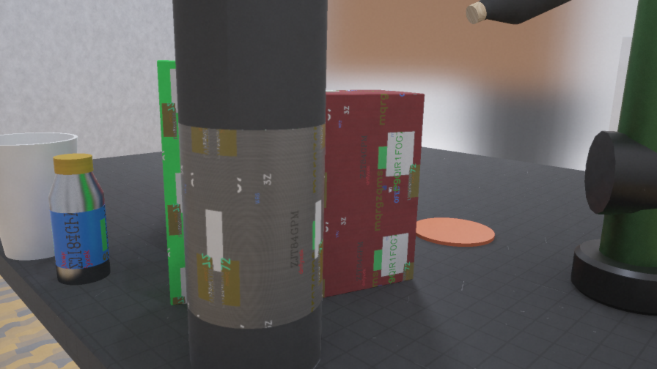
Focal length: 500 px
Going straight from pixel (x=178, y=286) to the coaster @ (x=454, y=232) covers 32 centimeters.
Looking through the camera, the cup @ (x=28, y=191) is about 46 centimeters away.
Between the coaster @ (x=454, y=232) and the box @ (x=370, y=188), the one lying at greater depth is the coaster.
